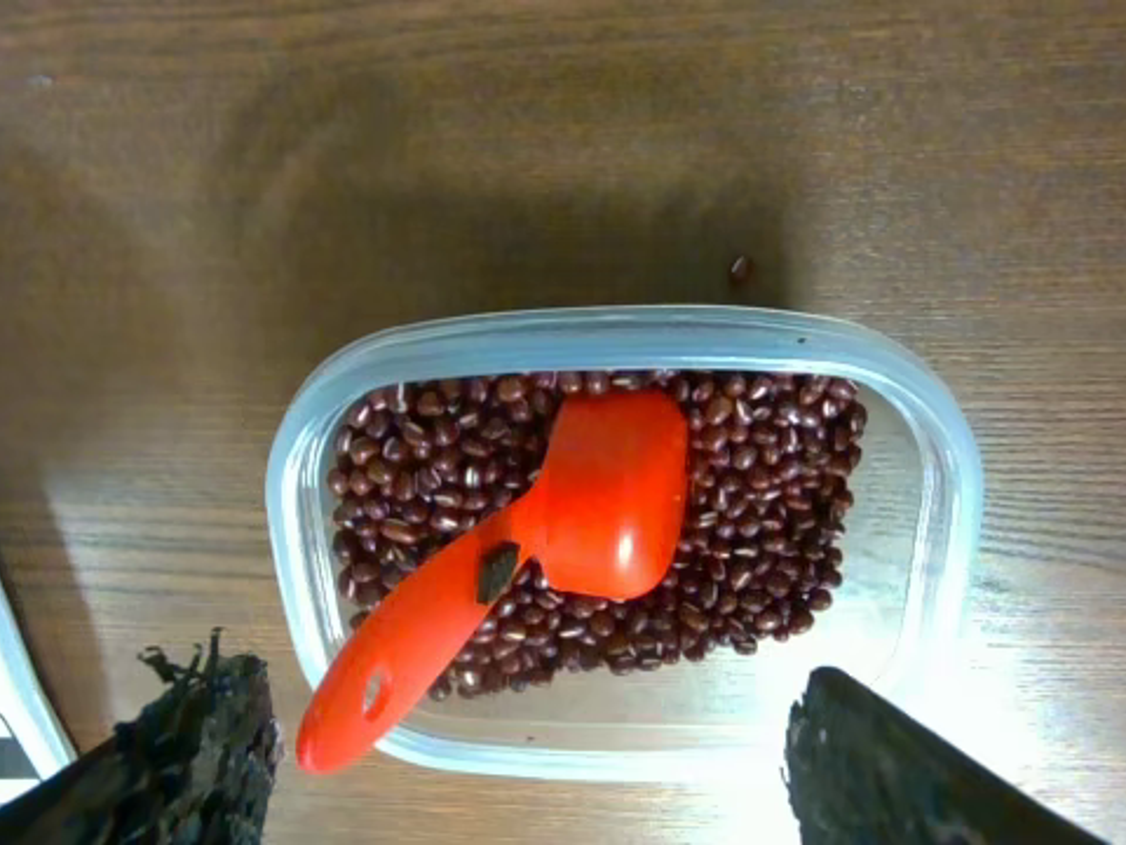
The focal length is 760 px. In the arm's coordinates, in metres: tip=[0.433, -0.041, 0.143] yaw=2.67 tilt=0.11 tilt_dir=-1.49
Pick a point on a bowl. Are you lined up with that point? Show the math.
Bowl: at (681, 724)
Going straight down, the gripper lands at: (566, 445)
Error right in the image ~ 0.031 m
Error up in the image ~ -0.077 m
Image right, in the arm's axes = (cos(yaw), sin(yaw)) = (cos(2.67), sin(2.67)) = (-0.891, 0.454)
Image up, in the arm's axes = (-sin(yaw), cos(yaw)) = (-0.454, -0.891)
Move = error right * image right + error up * image up = 0.031 * (-0.891, 0.454) + (-0.077) * (-0.454, -0.891) = (0.007, 0.083) m
Goal = tip + move = (0.433, -0.041) + (0.007, 0.083) = (0.440, 0.042) m
Length of the move = sqrt(0.007**2 + 0.083**2) = 0.083 m
Lined up (within 0.02 m)? 0.083 >= 0.02, so no
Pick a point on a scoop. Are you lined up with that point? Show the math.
Scoop: at (592, 519)
Going straight down, the gripper lands at: (566, 445)
Error right in the image ~ 0.007 m
Error up in the image ~ -0.016 m
Image right, in the arm's axes = (cos(yaw), sin(yaw)) = (cos(2.67), sin(2.67)) = (-0.891, 0.454)
Image up, in the arm's axes = (-sin(yaw), cos(yaw)) = (-0.454, -0.891)
Move = error right * image right + error up * image up = 0.007 * (-0.891, 0.454) + (-0.016) * (-0.454, -0.891) = (0.001, 0.017) m
Goal = tip + move = (0.433, -0.041) + (0.001, 0.017) = (0.434, -0.024) m
Length of the move = sqrt(0.001**2 + 0.017**2) = 0.017 m
Lined up (within 0.02 m)? 0.017 < 0.02, so yes
